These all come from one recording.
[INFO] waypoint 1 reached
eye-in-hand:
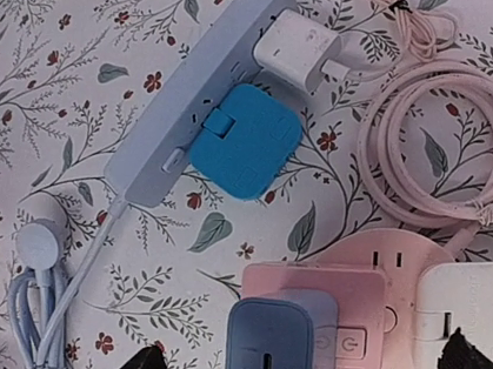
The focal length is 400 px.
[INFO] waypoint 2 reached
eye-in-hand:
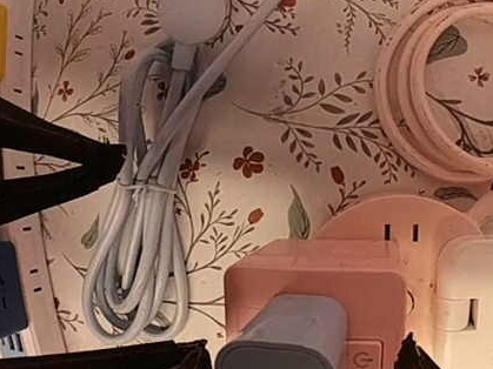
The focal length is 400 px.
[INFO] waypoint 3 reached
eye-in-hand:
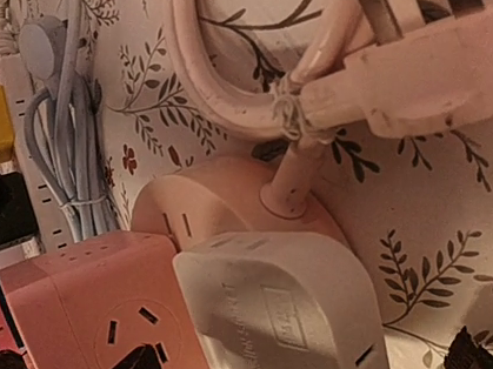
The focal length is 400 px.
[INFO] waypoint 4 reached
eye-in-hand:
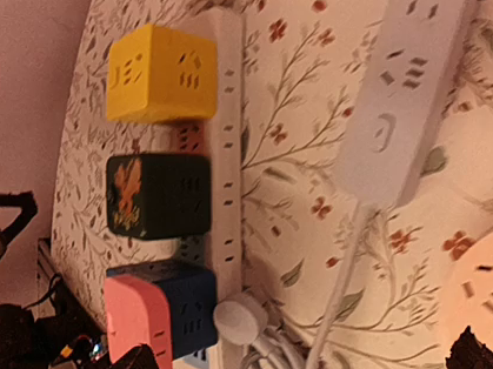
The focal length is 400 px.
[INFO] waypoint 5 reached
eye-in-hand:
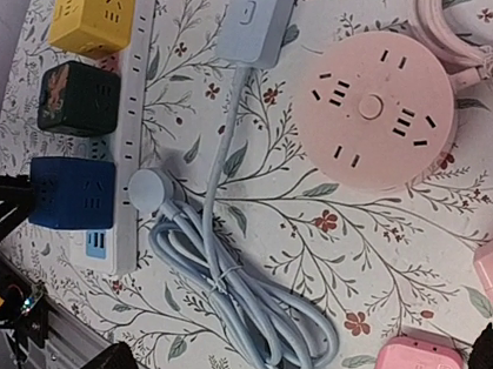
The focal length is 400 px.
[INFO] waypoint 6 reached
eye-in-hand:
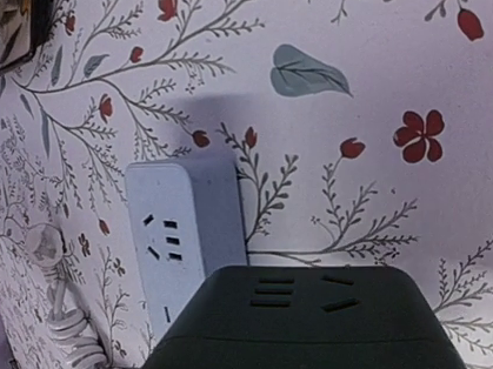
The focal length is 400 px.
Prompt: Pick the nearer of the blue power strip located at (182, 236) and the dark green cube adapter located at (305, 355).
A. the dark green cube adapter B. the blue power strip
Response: A

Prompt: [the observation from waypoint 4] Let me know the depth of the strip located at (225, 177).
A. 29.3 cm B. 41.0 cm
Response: A

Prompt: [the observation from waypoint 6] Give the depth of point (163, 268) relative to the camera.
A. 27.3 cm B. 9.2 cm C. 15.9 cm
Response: C

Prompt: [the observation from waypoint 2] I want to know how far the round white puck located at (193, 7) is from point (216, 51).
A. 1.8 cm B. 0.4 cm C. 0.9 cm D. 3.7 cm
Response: D

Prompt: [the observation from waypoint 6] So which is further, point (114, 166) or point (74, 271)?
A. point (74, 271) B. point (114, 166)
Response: A

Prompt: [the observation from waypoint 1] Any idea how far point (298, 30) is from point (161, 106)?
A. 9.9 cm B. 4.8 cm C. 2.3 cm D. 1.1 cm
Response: A

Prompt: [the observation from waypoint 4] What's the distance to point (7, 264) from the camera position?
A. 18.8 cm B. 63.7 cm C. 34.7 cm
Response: B

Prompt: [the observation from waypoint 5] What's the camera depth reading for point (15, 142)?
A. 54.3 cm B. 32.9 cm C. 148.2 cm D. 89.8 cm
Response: A

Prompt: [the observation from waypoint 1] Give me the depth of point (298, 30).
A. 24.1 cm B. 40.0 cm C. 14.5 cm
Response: A

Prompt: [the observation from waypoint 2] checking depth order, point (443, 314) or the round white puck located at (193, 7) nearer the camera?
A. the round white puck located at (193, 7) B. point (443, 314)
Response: B

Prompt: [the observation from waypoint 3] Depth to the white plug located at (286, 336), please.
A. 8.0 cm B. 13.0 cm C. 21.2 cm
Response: A

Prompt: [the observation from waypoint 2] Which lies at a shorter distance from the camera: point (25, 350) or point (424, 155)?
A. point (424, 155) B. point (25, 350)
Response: A

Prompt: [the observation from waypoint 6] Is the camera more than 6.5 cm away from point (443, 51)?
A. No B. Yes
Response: B

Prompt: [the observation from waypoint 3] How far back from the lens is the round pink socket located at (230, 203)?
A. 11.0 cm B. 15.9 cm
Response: A

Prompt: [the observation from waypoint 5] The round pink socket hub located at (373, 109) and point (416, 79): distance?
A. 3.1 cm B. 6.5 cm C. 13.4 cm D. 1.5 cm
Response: A

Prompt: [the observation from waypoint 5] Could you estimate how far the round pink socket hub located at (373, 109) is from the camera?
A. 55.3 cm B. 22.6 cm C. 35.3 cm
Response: B

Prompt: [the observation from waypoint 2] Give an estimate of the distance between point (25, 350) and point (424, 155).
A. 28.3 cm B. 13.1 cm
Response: A

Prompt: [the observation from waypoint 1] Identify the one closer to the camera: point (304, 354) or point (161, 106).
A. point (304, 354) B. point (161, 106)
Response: A

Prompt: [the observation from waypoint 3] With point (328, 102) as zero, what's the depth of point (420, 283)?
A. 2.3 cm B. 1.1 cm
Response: A

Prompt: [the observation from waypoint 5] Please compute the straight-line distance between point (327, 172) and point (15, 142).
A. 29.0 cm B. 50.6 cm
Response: B

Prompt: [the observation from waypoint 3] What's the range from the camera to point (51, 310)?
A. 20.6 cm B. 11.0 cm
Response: B

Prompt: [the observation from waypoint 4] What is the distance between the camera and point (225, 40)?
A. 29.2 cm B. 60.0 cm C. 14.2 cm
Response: A

